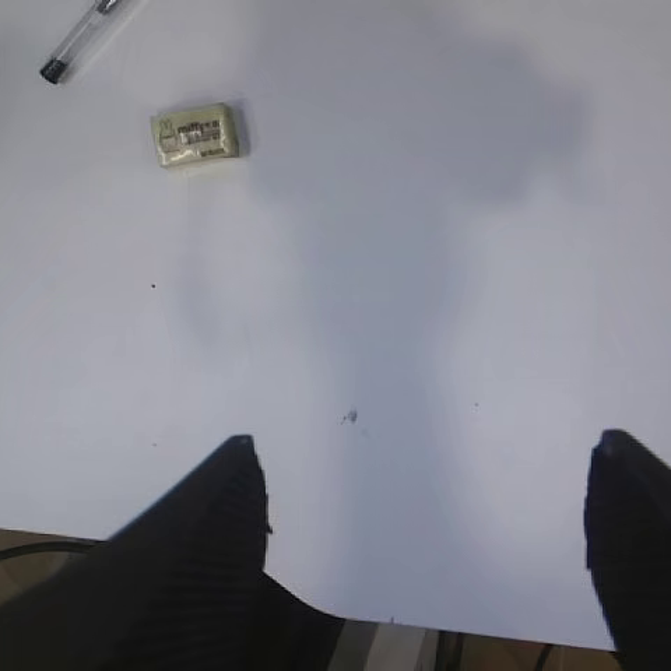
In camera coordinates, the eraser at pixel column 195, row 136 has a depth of 28.9 cm.
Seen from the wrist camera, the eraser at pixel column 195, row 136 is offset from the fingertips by 9.1 cm left.
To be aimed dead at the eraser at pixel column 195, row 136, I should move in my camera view up.
